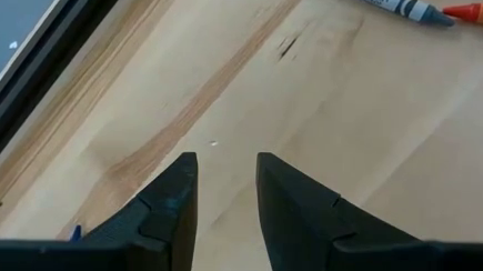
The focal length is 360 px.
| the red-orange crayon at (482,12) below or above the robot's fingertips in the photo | Above. |
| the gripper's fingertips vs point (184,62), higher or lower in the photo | Lower. |
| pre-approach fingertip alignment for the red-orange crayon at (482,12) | Right 11 cm, then up 4 cm. |
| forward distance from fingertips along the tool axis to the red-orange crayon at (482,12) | 6 cm. |
